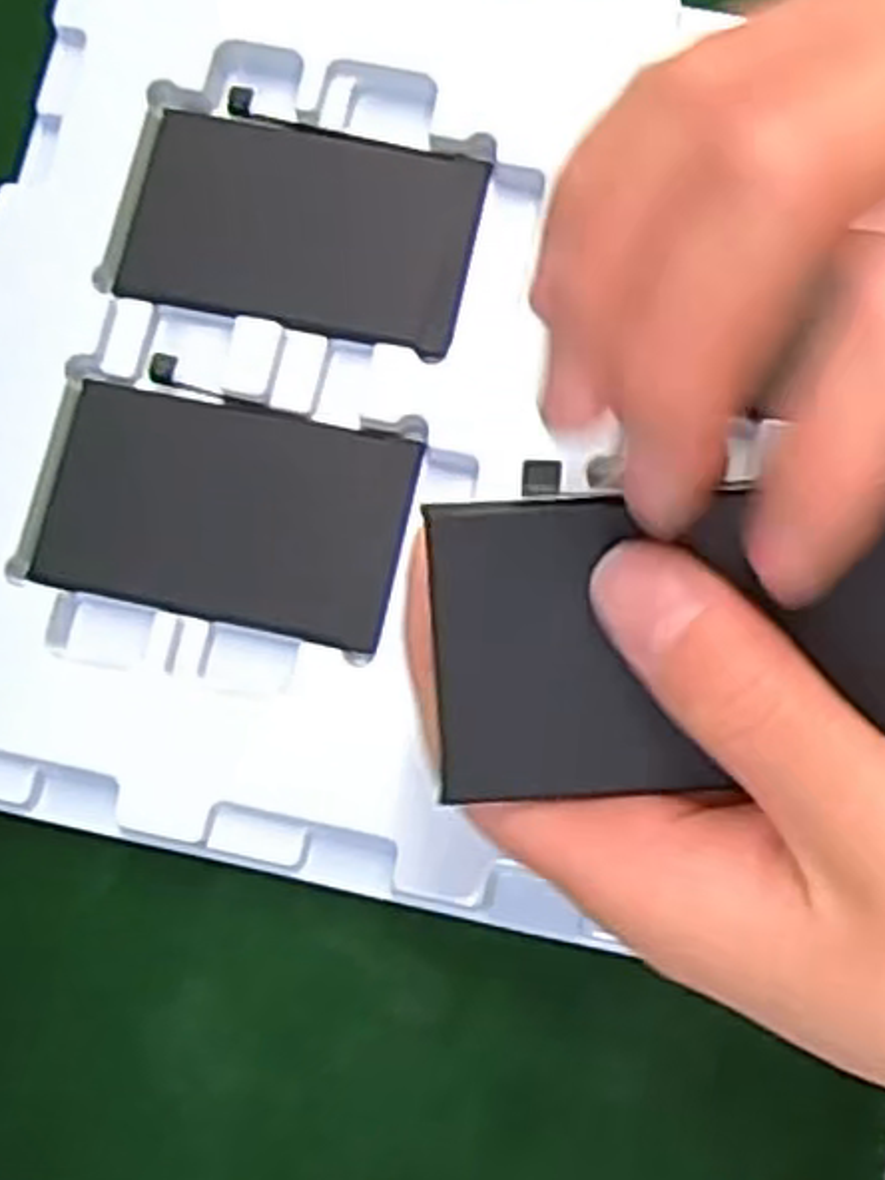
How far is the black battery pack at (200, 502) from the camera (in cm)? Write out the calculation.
Endpoints: (53, 474), (400, 552)
True span ≈ 8.1 cm
Apparent span = √((400 - 53)² + (552 - 474)²) = 356 px
Focal length ≈ 1300 px
Distance from the camera = focal length × true span / apparent span = 1300 × 8.1 / 356 = 29.6 cm
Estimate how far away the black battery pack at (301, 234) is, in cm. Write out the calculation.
Endpoints: (135, 195), (470, 264)
True span ≈ 8.1 cm
Apparent span = √((470 - 135)² + (264 - 195)²) = 342 px
Distance from the camera = focal length × true span / apparent span = 1300 × 8.1 / 342 = 30.8 cm
